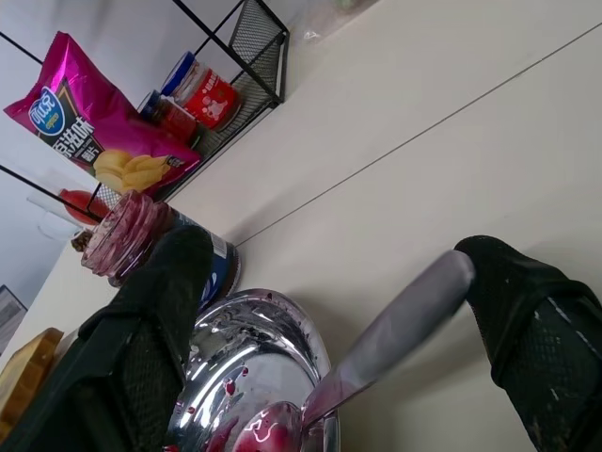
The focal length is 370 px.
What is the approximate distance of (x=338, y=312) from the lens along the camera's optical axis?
165mm

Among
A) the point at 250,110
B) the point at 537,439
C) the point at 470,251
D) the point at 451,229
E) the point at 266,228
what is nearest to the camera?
the point at 537,439

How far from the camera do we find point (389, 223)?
172 mm

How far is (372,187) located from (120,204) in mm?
159

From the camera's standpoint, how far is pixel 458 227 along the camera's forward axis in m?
0.144

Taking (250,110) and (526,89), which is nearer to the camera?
(526,89)

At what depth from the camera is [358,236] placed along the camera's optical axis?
7.18 inches

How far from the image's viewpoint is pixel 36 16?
54.8 cm

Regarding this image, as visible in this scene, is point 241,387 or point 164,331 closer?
point 164,331

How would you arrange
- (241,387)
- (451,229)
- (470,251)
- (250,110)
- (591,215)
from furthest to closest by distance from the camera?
(250,110)
(241,387)
(451,229)
(591,215)
(470,251)

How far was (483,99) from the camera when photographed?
0.567 feet

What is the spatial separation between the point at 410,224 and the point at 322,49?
277 millimetres

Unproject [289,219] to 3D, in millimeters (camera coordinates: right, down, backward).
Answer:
(-5, -4, -243)

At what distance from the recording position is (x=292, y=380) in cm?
16.2

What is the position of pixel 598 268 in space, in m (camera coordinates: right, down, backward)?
(0.084, 0.012, -0.102)

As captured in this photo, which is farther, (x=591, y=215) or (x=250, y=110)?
(x=250, y=110)

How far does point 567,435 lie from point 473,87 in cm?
16.5

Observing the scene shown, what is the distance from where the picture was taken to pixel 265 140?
35.1 cm

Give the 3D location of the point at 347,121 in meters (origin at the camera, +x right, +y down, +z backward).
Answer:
(0.035, -0.073, -0.257)

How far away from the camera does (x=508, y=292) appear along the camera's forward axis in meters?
0.073

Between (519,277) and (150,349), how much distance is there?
0.071m

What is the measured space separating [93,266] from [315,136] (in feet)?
0.575
